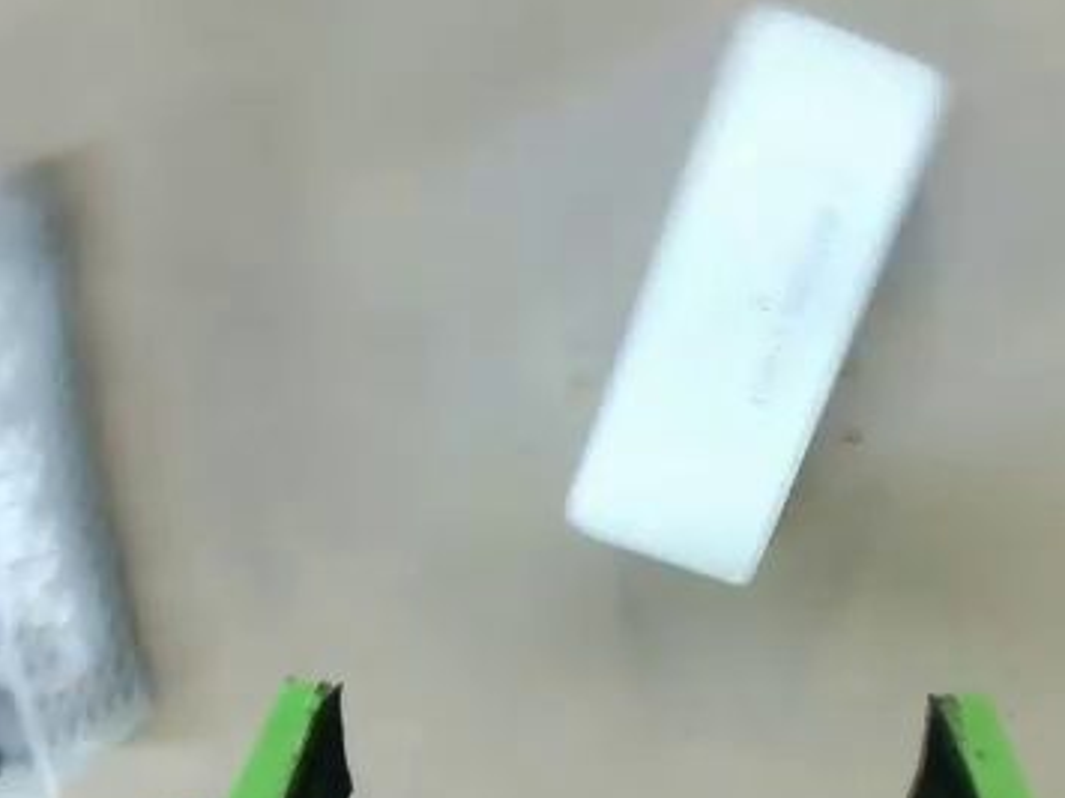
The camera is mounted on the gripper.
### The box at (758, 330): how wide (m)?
0.048

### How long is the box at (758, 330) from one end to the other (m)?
0.128

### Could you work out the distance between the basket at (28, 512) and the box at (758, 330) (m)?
0.243

